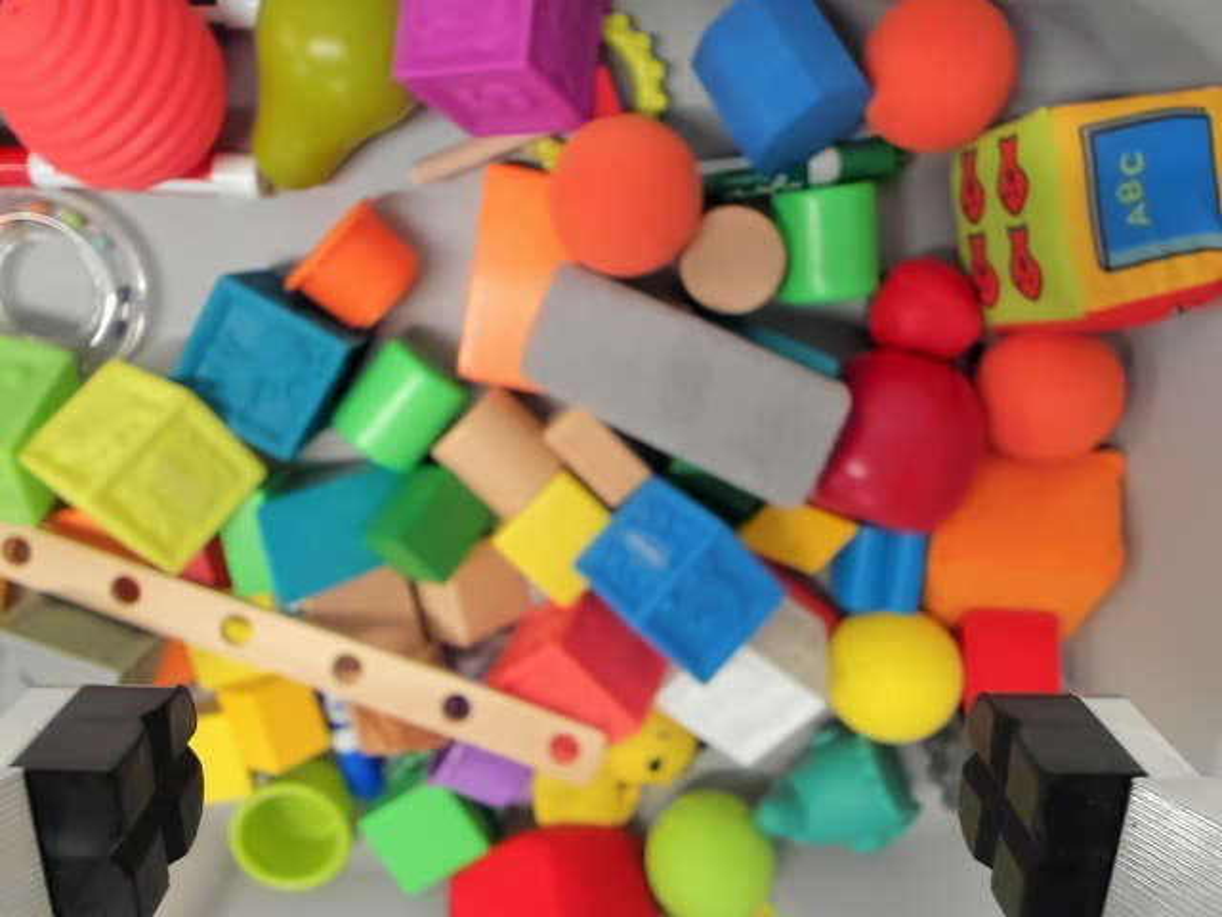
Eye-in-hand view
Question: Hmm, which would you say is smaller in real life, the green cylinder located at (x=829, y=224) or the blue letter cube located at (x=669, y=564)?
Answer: The green cylinder.

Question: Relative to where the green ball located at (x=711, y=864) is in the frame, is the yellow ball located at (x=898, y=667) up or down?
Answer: Up.

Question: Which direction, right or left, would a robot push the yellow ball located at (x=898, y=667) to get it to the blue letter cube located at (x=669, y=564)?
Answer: Left.

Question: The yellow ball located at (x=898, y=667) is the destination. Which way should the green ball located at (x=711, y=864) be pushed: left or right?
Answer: Right.

